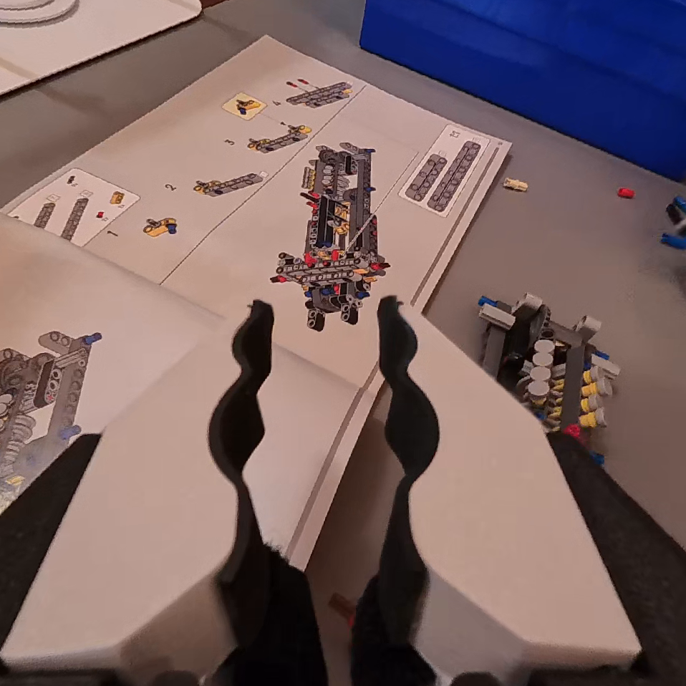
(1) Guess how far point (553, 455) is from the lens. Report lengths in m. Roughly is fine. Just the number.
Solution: 0.09
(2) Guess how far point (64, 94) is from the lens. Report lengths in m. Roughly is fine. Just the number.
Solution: 0.34
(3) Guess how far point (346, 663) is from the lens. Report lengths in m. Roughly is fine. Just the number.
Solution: 0.18
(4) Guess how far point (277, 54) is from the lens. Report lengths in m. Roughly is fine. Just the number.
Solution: 0.42
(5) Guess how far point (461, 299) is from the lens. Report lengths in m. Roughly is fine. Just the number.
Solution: 0.31
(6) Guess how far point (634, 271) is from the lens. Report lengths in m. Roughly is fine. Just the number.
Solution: 0.36
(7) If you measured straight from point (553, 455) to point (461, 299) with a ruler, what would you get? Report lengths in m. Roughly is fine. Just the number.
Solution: 0.22
